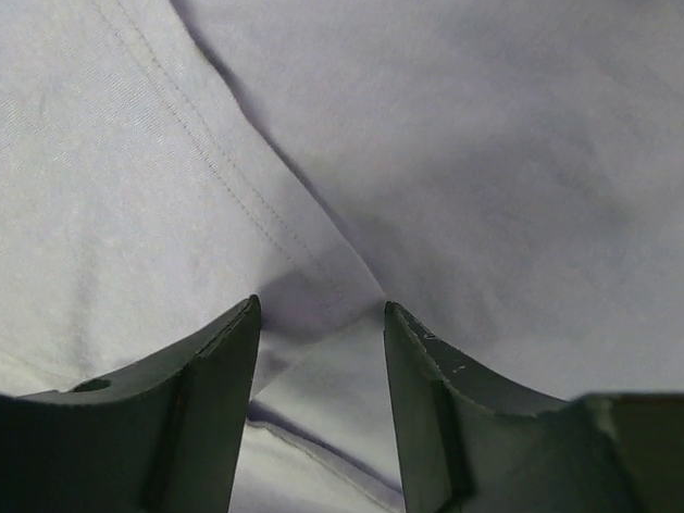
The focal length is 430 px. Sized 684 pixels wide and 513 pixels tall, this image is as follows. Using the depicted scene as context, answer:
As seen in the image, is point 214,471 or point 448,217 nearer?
point 214,471

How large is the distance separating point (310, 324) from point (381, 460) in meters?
0.07

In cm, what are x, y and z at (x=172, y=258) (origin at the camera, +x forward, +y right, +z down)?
(15.5, -6.2, 0.1)

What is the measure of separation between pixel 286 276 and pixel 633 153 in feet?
0.39

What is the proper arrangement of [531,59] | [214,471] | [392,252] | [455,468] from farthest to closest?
[392,252] → [531,59] → [214,471] → [455,468]

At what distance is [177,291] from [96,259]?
3.3cm

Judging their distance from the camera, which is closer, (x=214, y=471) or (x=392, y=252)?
(x=214, y=471)

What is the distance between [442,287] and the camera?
149 millimetres

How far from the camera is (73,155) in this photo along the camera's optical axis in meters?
0.14

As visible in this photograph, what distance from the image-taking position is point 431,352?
96 mm

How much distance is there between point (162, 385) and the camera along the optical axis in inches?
2.89

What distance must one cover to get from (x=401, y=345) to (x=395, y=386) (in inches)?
0.67

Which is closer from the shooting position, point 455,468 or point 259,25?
point 455,468

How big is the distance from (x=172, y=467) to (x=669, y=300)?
158 mm

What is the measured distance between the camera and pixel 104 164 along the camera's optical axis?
0.14m

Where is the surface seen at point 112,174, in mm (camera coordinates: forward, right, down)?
(146, -80, -28)

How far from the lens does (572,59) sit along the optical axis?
122mm

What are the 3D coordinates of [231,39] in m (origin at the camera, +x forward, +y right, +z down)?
(0.128, -0.034, -0.066)

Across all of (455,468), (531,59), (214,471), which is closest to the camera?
(455,468)

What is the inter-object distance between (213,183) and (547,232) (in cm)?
11.2

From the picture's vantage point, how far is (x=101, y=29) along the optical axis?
13.0cm

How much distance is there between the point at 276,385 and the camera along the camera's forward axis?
0.555ft

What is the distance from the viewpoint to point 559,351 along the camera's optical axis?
153mm
